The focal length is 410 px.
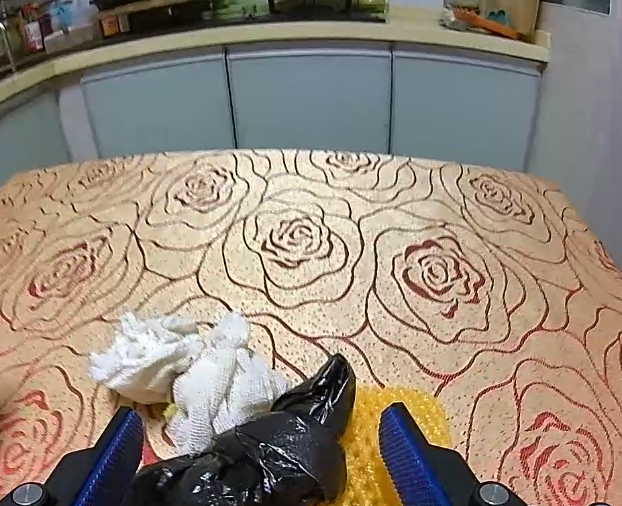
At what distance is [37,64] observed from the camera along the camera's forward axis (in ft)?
2.846

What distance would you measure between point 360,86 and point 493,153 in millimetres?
373

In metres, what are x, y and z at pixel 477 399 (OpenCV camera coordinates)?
(0.081, 0.066, 0.176)

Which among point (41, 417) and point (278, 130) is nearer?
point (41, 417)

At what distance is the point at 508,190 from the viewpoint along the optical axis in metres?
0.356

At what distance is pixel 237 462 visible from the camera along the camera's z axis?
0.107 meters

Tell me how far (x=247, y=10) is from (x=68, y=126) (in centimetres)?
65.7

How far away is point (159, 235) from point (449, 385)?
223 millimetres

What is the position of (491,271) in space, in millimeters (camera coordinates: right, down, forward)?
(120, 9, 255)

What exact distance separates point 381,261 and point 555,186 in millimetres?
248

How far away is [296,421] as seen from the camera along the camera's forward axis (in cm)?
11.9

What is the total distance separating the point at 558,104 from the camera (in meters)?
0.787

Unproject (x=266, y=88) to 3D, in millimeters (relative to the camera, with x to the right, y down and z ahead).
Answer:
(-92, -372, 878)

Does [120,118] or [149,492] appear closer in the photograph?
[149,492]

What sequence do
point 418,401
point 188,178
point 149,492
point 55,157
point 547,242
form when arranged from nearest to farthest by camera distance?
point 149,492 → point 418,401 → point 547,242 → point 188,178 → point 55,157

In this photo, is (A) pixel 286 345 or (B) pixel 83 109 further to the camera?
(B) pixel 83 109

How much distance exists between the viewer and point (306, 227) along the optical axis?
295mm

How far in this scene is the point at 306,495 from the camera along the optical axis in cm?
10.6

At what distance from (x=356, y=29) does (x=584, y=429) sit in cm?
86.6

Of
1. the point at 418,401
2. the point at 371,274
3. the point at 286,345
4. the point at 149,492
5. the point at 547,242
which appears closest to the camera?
the point at 149,492

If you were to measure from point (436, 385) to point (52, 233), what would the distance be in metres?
0.316

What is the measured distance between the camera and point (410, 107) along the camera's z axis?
903 mm

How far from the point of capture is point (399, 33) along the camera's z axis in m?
0.810
